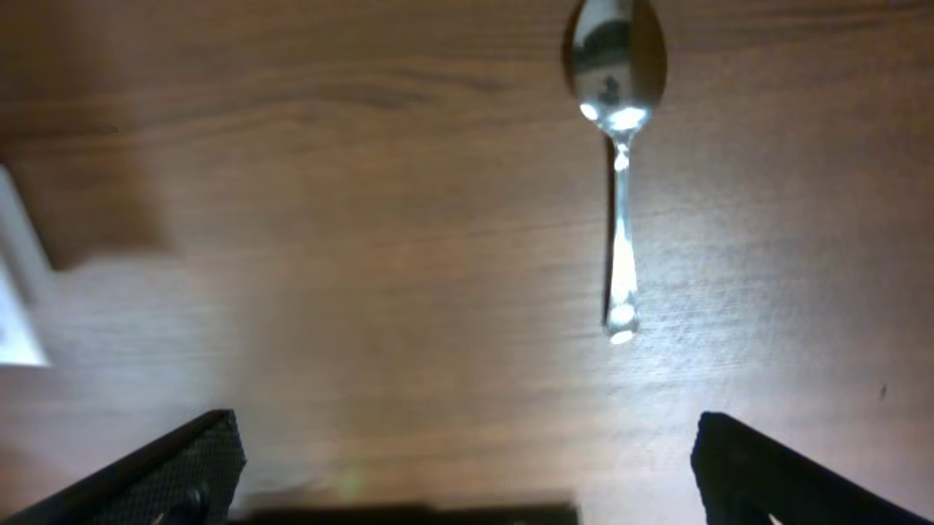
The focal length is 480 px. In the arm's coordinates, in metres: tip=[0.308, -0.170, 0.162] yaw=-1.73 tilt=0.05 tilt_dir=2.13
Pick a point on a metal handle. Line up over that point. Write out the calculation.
Metal handle: pixel (623, 305)
Where the gripper would land: (477, 181)
Offset right in the picture: about 0.087 m
Offset up in the picture: about -0.074 m
Picture right, in the arm's axes = (cos(yaw), sin(yaw)) = (cos(-1.73), sin(-1.73)) = (-0.159, -0.987)
Picture up, in the arm's axes = (-sin(yaw), cos(yaw)) = (0.987, -0.159)
Move = offset right * picture right + offset up * picture up = 0.087 * (-0.159, -0.987) + (-0.074) * (0.987, -0.159) = (-0.087, -0.074) m
Goal = tip + move = (0.308, -0.170) + (-0.087, -0.074) = (0.221, -0.244) m
Distance to move = sqrt((-0.087)^2 + (-0.074)^2) = 0.114 m
Lined up already (within 0.02 m)? 0.114 >= 0.02, so no
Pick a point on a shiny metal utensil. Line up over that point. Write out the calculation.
Shiny metal utensil: pixel (618, 53)
Where the gripper would land: (477, 181)
Offset right in the picture: about 0.064 m
Offset up in the picture: about 0.063 m
Picture right, in the arm's axes = (cos(yaw), sin(yaw)) = (cos(-1.73), sin(-1.73)) = (-0.159, -0.987)
Picture up, in the arm's axes = (-sin(yaw), cos(yaw)) = (0.987, -0.159)
Move = offset right * picture right + offset up * picture up = 0.064 * (-0.159, -0.987) + 0.063 * (0.987, -0.159) = (0.052, -0.073) m
Goal = tip + move = (0.308, -0.170) + (0.052, -0.073) = (0.360, -0.243) m
Distance to move = sqrt(0.052^2 + (-0.073)^2) = 0.090 m
Lined up already (within 0.02 m)? 0.090 >= 0.02, so no
